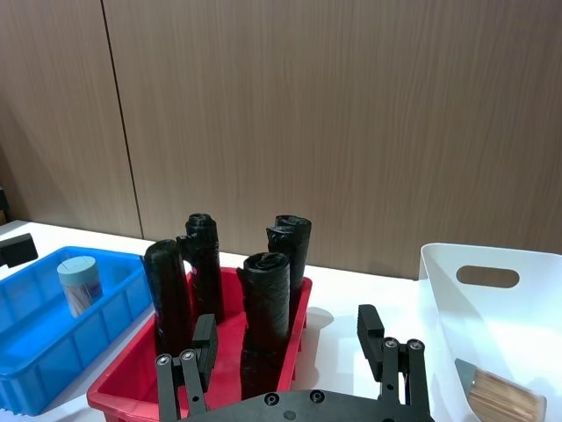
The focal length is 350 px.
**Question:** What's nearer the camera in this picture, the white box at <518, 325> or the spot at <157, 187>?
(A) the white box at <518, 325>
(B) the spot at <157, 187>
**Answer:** (A)

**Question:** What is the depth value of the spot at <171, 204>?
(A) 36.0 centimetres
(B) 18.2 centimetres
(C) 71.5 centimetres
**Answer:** (C)

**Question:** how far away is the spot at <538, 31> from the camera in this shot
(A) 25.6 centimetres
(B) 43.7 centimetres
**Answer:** (B)

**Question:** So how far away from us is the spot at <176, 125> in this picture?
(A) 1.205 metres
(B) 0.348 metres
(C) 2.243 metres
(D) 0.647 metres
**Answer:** (D)

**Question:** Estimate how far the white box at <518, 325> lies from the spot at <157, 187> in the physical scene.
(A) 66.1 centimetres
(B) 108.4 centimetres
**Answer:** (A)

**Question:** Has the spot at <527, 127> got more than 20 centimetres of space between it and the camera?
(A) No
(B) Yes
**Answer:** (B)

